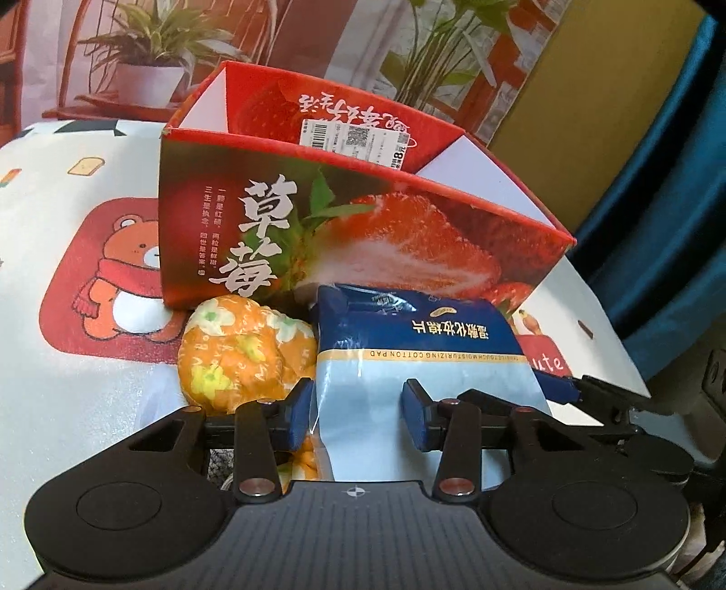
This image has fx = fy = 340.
[request] Under 30 inches from the camera, the surface at (466,182)?
[reply] yes
[request] depth from camera for the surface at (468,98)
[reply] 21.8 inches
[request] Estimate the distance that separates the surface at (623,353) and the surface at (321,130).
[reply] 21.1 inches
[request] Which is the far one, the surface at (194,300) or the surface at (623,353)?
[reply] the surface at (623,353)
[request] Find the real distance, not the image one, between the surface at (468,98) and the surface at (294,52).
[reply] 13.6 inches
[request] what depth is the surface at (294,52) at
[reply] 17.8 inches
